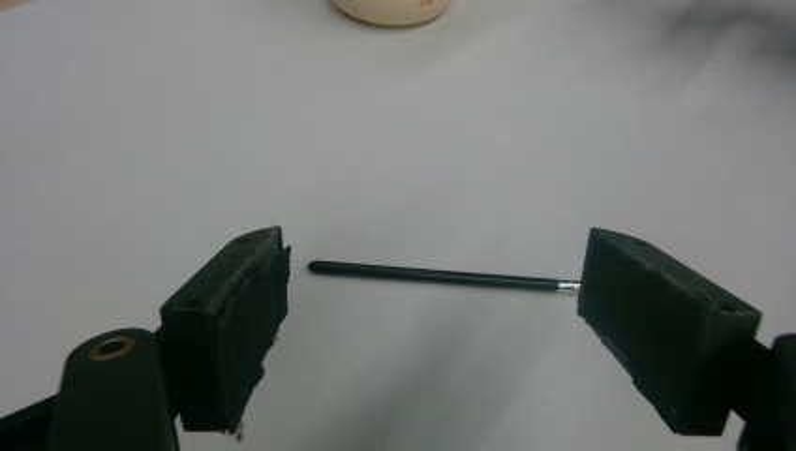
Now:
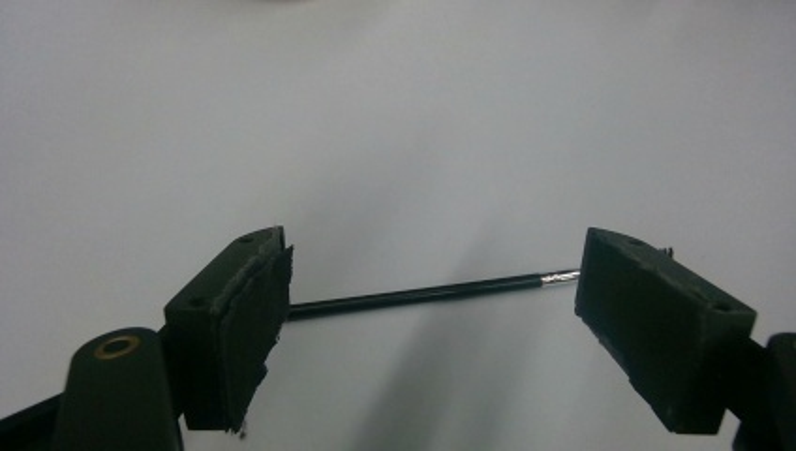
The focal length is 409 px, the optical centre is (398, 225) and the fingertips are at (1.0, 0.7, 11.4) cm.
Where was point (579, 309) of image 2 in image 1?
[581, 309]
